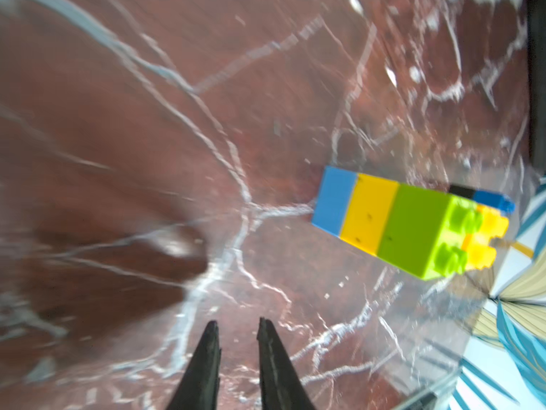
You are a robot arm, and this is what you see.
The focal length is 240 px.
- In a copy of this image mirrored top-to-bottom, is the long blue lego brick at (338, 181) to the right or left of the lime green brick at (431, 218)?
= left
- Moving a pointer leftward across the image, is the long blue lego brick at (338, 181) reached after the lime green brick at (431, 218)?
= yes
